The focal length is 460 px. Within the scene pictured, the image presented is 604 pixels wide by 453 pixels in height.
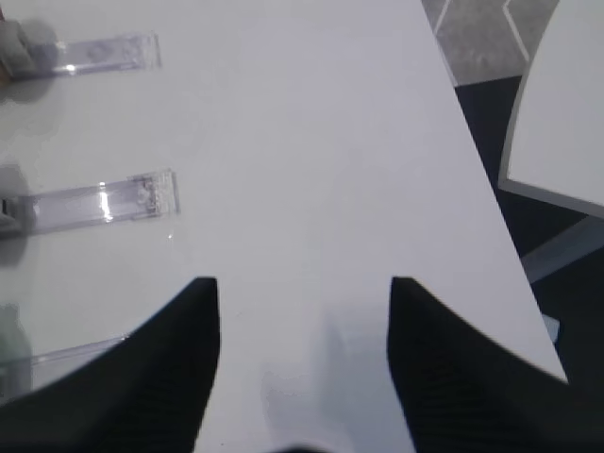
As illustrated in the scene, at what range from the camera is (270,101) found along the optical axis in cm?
41.9

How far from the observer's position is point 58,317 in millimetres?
342

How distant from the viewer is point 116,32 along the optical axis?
430mm

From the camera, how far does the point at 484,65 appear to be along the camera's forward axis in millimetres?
1385

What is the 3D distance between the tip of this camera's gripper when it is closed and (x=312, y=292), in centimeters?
24.4

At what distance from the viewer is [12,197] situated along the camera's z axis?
36.4cm

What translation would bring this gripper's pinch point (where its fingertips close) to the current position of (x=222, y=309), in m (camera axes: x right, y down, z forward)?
(-0.063, 0.049, 0.231)

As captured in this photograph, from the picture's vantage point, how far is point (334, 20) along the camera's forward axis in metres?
0.453

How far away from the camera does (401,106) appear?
42.6 centimetres

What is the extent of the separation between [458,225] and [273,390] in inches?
7.89

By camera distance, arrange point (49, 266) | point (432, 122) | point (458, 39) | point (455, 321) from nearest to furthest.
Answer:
point (455, 321)
point (49, 266)
point (432, 122)
point (458, 39)

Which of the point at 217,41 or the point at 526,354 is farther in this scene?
the point at 217,41

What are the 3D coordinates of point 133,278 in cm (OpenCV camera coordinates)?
(-13.2, 5.1, 35.7)

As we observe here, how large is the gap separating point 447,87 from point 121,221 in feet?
1.031

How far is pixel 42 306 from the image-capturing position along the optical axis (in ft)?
1.129

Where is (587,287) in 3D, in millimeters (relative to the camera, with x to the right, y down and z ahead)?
(670, 178, 1102)

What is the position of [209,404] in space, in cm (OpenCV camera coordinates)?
(-6.7, 13.7, 32.9)

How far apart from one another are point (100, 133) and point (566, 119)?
506 millimetres

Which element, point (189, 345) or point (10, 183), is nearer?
point (189, 345)

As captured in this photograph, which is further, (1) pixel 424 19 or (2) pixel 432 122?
(1) pixel 424 19

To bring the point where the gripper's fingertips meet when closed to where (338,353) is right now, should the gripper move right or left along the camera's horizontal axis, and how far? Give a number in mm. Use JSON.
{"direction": "right", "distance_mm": 26}

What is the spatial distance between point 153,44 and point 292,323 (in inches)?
11.15

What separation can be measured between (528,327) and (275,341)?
0.198 meters

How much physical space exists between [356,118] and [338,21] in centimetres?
10.8

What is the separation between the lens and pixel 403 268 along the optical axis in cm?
37.5

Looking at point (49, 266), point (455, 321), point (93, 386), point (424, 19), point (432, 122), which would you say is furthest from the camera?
point (424, 19)

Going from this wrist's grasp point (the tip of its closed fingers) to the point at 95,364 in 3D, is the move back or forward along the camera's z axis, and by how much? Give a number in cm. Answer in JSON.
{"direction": "back", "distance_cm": 4.5}
